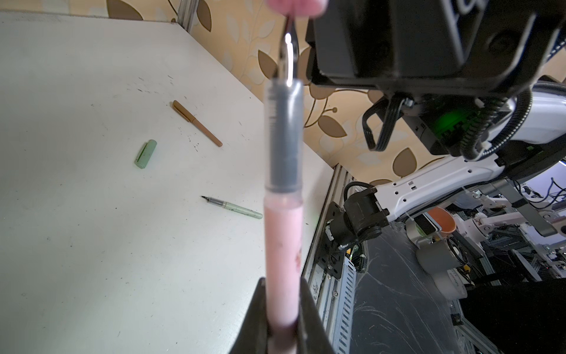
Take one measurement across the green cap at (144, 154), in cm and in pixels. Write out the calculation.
True size ≈ 5.5 cm
Opposite edges: (138, 167), (152, 139)
Size in the image = √((152 - 138)² + (167 - 139)²) = 31 px
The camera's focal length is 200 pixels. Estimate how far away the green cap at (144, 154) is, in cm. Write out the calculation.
Depth = focal length × true size / size in the image = 200 × 5.5 / 31 = 35.5 cm
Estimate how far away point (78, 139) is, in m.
0.30
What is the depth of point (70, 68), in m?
0.36
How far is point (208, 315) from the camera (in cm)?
27.2
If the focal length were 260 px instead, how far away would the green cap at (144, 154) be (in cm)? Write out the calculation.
Depth = focal length × true size / size in the image = 260 × 5.5 / 31 = 46.1 cm
